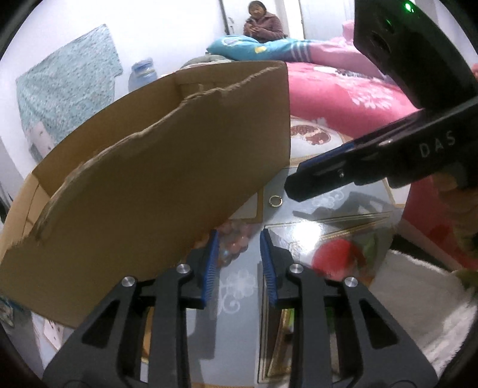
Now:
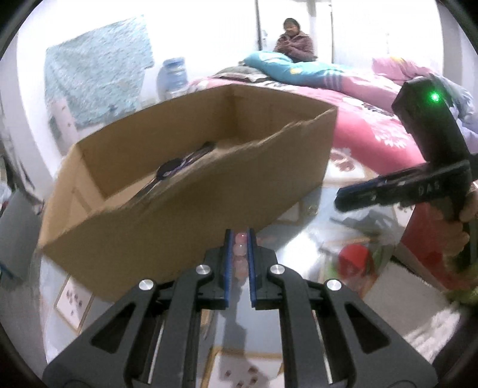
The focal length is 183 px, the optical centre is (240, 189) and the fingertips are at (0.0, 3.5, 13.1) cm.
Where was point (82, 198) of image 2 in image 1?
[31, 223]
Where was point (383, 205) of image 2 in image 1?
[364, 181]
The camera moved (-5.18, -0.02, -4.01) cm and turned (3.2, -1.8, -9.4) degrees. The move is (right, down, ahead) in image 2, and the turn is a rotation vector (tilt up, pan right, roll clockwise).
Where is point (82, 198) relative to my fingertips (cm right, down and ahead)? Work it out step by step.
Same point in image 1: (31, 223)
Lens distortion: too large to triangulate
Depth ≈ 16.0 cm
Right of the camera ≈ -19.0 cm
Down from the camera ≈ 1.1 cm
From the fingertips = (right, down, depth) - fingertips = (-19.0, 1.1, 16.0) - (0.0, 3.5, 13.1) = (-19.0, -2.4, 2.9) cm
Between the fingers? no
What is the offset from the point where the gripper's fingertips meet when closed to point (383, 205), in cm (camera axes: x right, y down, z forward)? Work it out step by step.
Same point in image 1: (364, 181)
Lens distortion: too large to triangulate
Depth ≈ 12.2 cm
Right of the camera ≈ 12.3 cm
Down from the camera ≈ 1.3 cm
From the fingertips = (right, down, depth) - fingertips = (12.3, 1.3, 12.2) - (0.0, 3.5, 13.1) = (12.3, -2.2, -0.9) cm
Between the fingers? no
